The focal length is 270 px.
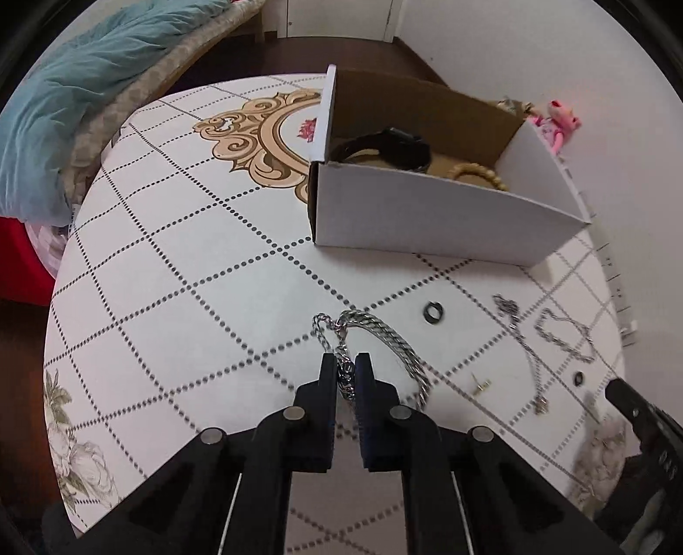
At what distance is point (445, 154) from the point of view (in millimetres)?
224

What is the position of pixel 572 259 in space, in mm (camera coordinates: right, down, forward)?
(237, -23, 199)

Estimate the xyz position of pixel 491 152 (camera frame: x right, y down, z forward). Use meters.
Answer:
(0.146, -0.125, 0.213)

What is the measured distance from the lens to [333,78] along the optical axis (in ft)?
0.47

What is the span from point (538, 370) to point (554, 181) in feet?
0.48

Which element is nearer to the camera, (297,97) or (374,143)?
(374,143)

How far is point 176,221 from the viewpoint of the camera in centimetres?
16.9

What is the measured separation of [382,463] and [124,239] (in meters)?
0.22

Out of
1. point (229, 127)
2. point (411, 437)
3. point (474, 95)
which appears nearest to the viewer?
point (411, 437)

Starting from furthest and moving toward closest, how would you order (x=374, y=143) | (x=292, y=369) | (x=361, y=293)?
(x=374, y=143) → (x=361, y=293) → (x=292, y=369)

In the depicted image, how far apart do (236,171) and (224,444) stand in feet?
0.64

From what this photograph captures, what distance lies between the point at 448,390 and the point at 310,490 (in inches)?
3.88

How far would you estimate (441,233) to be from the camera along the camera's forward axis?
0.500 ft

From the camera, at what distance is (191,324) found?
141mm

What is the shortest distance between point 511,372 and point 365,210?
143 millimetres

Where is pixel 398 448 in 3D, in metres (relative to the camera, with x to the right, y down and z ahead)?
(0.016, 0.047, 0.063)

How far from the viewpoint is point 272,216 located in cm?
17.8

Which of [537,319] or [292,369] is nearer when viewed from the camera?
[292,369]

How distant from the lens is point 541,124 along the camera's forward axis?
20.94 inches

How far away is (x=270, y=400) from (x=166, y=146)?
0.25 meters

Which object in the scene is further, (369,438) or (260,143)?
(260,143)

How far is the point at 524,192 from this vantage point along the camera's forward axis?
0.19 meters

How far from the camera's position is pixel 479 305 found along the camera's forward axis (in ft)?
0.54
